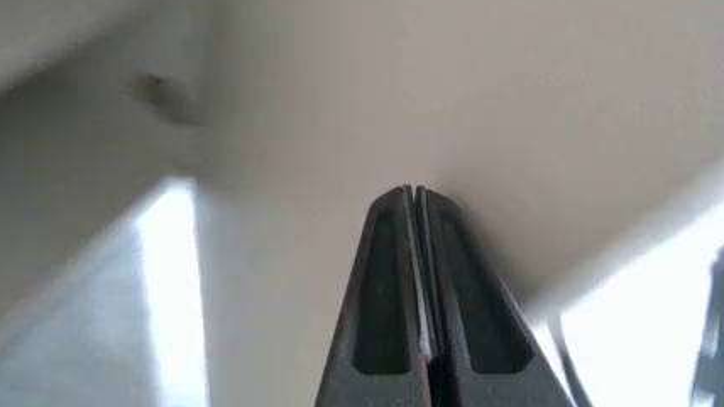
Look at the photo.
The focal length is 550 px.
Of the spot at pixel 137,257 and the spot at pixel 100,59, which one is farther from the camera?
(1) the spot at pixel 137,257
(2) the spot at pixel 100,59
(1) the spot at pixel 137,257
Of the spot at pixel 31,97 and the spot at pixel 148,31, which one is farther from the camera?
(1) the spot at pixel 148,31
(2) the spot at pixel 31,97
(2) the spot at pixel 31,97
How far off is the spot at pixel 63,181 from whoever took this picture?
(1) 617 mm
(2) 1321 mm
(1) 617 mm
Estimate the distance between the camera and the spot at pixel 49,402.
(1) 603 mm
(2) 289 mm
(1) 603 mm
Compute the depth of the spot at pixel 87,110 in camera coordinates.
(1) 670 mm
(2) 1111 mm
(1) 670 mm
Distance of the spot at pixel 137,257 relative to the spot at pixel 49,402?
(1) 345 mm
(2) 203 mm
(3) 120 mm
(2) 203 mm
